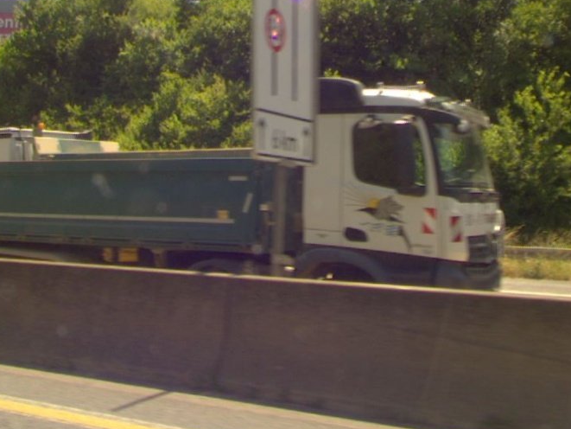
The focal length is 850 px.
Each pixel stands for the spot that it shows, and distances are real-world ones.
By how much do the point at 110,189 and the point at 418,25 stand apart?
25.4 m

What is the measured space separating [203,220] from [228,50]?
30063 mm

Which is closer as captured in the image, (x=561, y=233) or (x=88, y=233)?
(x=88, y=233)

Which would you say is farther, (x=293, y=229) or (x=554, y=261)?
(x=554, y=261)

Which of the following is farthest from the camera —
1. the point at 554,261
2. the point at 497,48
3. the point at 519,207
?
the point at 497,48

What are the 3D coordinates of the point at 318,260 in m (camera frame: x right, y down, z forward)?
(0.38, 0.52, 10.23)

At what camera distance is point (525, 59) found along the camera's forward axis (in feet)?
101

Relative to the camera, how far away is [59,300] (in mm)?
7155

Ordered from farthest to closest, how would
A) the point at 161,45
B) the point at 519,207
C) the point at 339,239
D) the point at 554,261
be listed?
1. the point at 161,45
2. the point at 519,207
3. the point at 554,261
4. the point at 339,239

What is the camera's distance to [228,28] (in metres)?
38.3

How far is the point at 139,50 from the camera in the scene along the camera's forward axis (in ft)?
141

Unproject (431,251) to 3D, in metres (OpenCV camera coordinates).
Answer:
(1.67, 0.40, 10.00)

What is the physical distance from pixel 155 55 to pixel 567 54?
65.8 ft

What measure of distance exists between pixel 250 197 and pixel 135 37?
119 ft

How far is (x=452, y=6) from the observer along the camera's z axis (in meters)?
33.3

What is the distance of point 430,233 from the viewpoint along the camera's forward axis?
32.0 ft

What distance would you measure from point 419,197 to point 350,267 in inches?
55.8

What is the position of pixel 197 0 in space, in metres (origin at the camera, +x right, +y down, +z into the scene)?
(-4.89, -11.39, 46.19)

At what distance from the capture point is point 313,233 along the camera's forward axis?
34.1 ft

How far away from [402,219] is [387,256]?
1.68 ft

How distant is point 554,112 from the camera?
87.5 ft

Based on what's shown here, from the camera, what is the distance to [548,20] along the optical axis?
29631 millimetres

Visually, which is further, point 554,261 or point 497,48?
point 497,48
